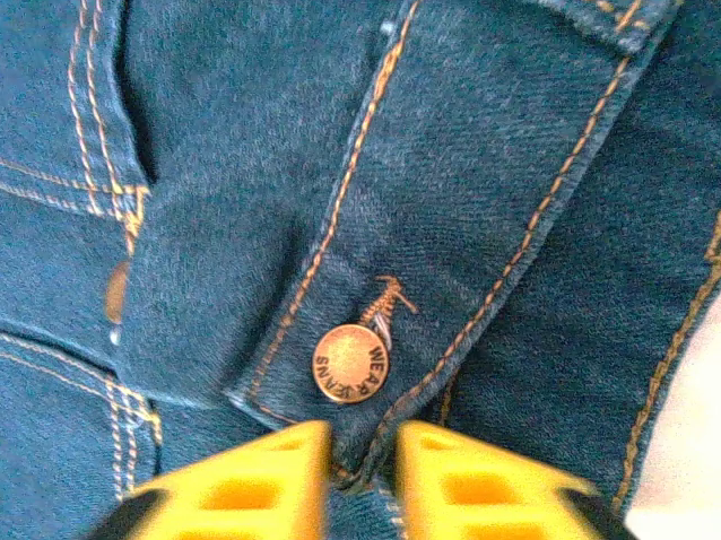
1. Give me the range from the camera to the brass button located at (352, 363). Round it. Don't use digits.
Nine centimetres.
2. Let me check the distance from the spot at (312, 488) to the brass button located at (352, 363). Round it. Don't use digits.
Three centimetres.
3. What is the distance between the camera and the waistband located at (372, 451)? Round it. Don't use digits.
Nine centimetres.
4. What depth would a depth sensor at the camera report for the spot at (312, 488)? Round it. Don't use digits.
Seven centimetres.
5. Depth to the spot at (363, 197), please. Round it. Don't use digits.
Nine centimetres.
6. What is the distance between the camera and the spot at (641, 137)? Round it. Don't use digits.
Eight centimetres.
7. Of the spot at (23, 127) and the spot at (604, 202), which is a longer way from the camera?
The spot at (23, 127).
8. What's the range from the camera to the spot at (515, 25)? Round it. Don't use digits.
Eight centimetres.
